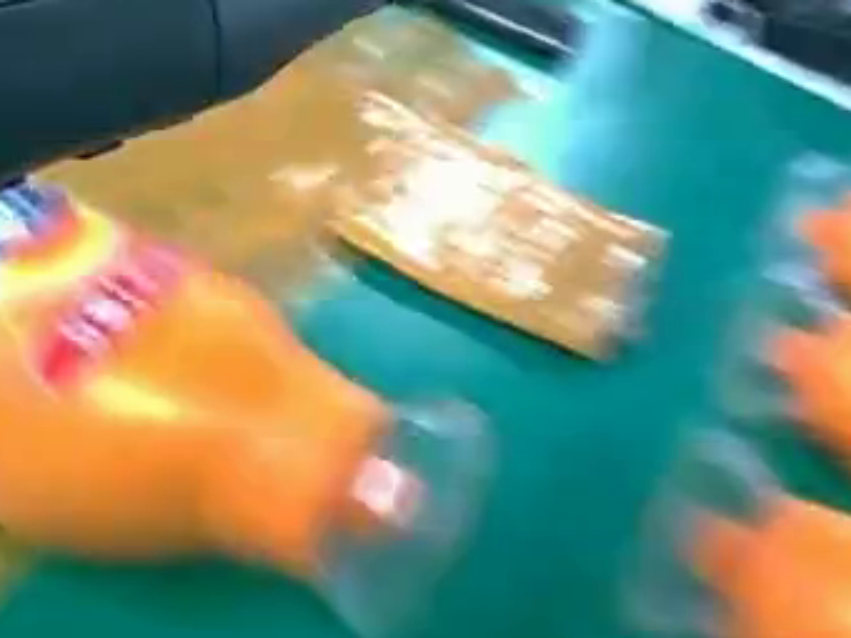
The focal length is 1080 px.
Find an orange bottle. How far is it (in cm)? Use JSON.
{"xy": [58, 369], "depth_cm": 24.6}
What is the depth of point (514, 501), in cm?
33.7
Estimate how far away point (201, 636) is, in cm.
26.5
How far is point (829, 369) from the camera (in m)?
0.38
